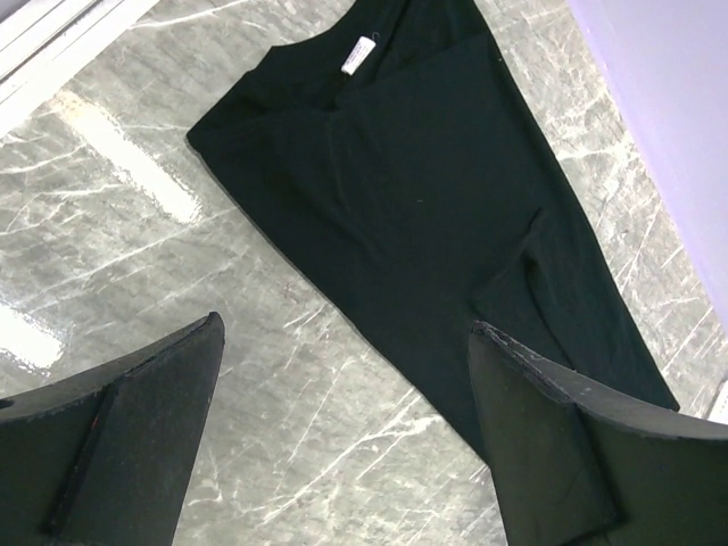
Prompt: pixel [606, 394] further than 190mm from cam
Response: Nope

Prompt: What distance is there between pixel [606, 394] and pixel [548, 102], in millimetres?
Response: Straight line: 465mm.

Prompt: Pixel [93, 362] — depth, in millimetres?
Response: I'd estimate 288mm.

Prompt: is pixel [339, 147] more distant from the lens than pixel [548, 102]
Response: Nope

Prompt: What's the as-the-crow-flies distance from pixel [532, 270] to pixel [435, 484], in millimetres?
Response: Roughly 245mm.

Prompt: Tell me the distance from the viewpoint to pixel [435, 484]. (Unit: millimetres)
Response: That's 448mm.

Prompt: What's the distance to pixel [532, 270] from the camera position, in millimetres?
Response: Depth: 478mm.

